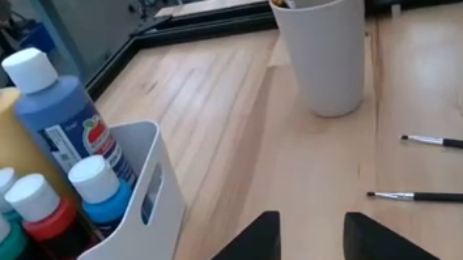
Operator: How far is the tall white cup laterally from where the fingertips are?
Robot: Best guess: 2.8 centimeters right.
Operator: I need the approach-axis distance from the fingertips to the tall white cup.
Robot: 27.1 centimeters ahead.
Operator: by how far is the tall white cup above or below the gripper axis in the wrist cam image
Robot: The tall white cup is 4.1 centimeters up.
